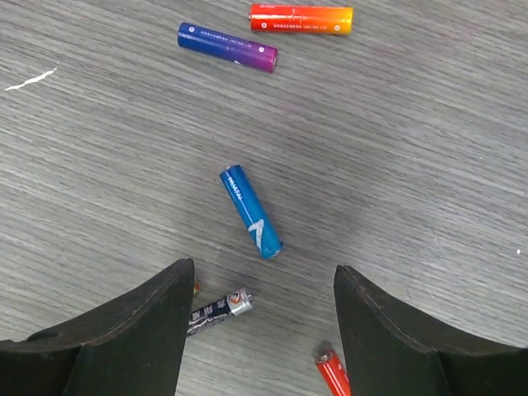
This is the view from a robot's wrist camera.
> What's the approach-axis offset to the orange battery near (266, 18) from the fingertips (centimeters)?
8 cm
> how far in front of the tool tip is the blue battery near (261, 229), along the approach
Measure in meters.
0.02 m
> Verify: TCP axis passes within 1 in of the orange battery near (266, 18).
no
